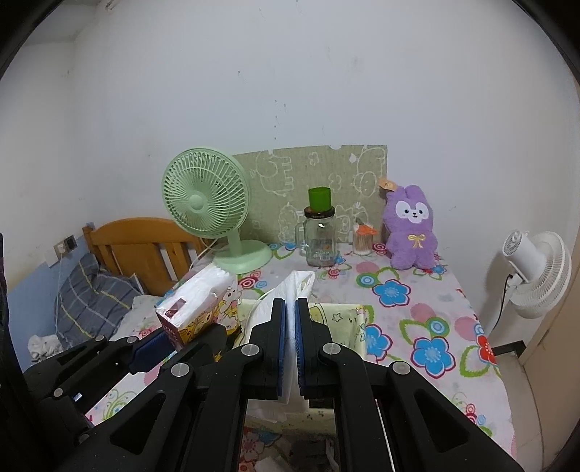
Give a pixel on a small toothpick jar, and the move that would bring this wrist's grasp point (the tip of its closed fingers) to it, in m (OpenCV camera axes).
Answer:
(363, 239), offset (0.190, -0.059, 0.421)

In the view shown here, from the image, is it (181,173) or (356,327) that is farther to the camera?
(181,173)

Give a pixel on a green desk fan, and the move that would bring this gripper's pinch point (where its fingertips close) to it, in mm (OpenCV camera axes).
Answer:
(210, 214), offset (-166, -109, 319)

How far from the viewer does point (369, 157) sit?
1.738ft

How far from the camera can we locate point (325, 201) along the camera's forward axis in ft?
1.584

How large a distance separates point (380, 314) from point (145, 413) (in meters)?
0.398

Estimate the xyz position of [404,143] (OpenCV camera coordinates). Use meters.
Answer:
(0.306, -0.277, 0.487)

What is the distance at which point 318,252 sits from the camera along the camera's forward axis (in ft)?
1.697

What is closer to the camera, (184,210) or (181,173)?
(181,173)

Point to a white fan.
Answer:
(535, 268)

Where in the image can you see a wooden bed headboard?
(138, 250)

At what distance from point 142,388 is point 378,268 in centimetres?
55.3

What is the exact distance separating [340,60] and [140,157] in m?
0.753

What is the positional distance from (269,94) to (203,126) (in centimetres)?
22.5

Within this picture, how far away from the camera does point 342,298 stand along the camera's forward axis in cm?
43.1

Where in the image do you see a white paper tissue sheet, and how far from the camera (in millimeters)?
(295, 287), 131 millimeters

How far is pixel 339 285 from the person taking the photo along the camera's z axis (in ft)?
1.534

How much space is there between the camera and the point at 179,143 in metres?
0.611

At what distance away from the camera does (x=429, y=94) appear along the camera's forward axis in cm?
39.8

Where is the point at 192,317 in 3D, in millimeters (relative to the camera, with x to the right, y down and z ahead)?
(-51, 36, 108)

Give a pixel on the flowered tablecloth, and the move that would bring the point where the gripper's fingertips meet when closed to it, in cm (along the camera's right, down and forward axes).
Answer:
[417,315], offset (23.6, 8.7, 22.1)

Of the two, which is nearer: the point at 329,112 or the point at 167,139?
the point at 329,112

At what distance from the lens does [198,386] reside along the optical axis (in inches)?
2.46
